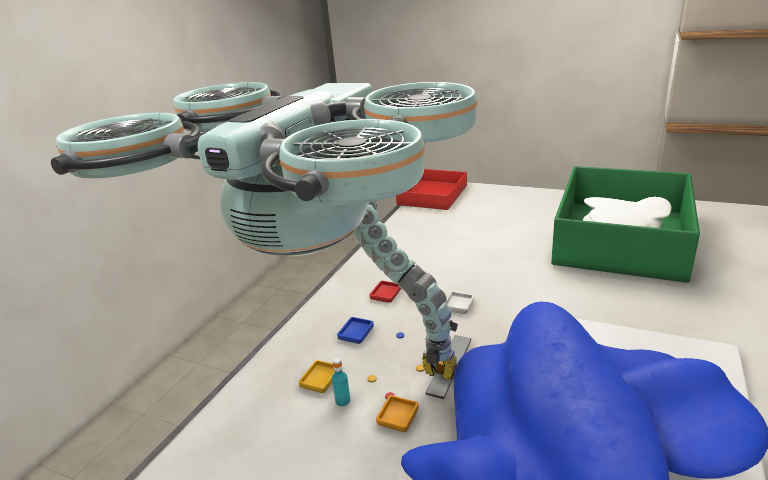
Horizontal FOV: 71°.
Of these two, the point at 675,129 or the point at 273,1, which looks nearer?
the point at 675,129

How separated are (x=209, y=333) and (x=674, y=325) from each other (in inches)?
98.57

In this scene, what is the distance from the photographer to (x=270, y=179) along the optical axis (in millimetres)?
816

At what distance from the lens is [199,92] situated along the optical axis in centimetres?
141.5

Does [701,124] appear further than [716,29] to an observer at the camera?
Yes

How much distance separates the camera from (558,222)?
200.2 cm

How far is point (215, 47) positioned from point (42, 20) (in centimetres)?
102.8

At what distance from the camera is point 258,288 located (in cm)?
363.5

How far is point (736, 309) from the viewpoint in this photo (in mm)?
1750

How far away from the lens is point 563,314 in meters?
1.391

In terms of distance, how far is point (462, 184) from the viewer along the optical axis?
9.214 feet

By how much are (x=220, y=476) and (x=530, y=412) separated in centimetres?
77.3

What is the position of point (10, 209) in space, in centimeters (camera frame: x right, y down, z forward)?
(-152.3, -12.4, 217.8)

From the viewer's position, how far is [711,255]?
2061 mm

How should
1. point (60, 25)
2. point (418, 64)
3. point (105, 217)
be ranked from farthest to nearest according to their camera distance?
point (418, 64), point (105, 217), point (60, 25)

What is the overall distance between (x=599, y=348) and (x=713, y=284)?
0.881 metres

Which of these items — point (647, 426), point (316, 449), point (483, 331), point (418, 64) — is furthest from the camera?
point (418, 64)

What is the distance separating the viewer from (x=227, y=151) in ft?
3.162

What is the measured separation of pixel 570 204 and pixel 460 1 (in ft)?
5.556

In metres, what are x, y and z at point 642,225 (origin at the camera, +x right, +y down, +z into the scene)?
(0.997, -0.056, 2.061)

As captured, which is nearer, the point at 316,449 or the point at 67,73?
the point at 316,449

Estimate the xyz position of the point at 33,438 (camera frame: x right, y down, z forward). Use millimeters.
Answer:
(-1565, 886, 2385)

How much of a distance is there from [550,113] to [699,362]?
8.304 feet
